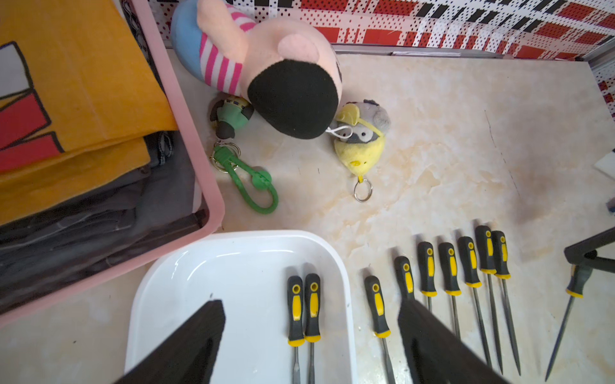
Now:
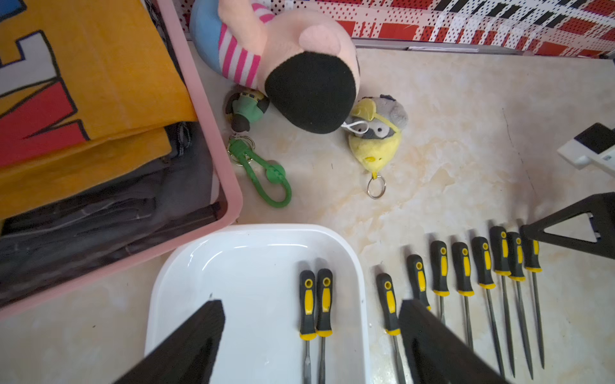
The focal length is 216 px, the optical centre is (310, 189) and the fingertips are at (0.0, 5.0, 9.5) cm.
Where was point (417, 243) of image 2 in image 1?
[404, 244]
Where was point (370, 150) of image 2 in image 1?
[354, 154]
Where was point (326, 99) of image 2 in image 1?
[308, 105]
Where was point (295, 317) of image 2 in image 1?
[283, 324]
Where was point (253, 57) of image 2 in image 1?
[235, 65]
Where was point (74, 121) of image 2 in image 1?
[47, 133]
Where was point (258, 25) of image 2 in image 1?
[238, 34]
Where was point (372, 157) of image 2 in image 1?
[357, 161]
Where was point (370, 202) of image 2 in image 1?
[357, 205]
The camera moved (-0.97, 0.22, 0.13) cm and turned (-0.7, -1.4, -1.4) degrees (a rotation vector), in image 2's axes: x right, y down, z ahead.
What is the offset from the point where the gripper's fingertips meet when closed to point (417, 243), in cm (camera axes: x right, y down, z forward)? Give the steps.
Match in image 1: (404, 244)
Lens distortion: small
With the camera's turn undone = (404, 244) rotated by (0.7, 1.4, 1.4) degrees = (409, 244)
Disparity in x = 409 - 417 = -8 px, too small to triangulate
Estimated depth ≈ 28.1 cm
Right of the camera ≈ 13.9 cm
Down from the camera ≈ 6.5 cm
From the fingertips = (right, down, depth) - fingertips = (13.9, 6.5, 28.1) - (0.0, 5.0, 9.5) = (13.9, 1.5, 18.6) cm
Between the fingers? no
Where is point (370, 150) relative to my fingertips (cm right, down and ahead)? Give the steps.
Match in image 1: (354, 154)
Lens distortion: small
With the camera's turn undone = (354, 154) rotated by (0.7, 1.4, 1.4) degrees = (361, 152)
Disparity in x = 361 - 370 = -9 px, too small to triangulate
Estimated depth ≈ 24.5 cm
Right of the camera ≈ 6.8 cm
Down from the camera ≈ -4.2 cm
From the fingertips = (right, down, depth) - fingertips = (6.8, -4.2, 24.5) - (0.0, 5.0, 9.5) = (6.8, -9.2, 15.0) cm
Between the fingers? no
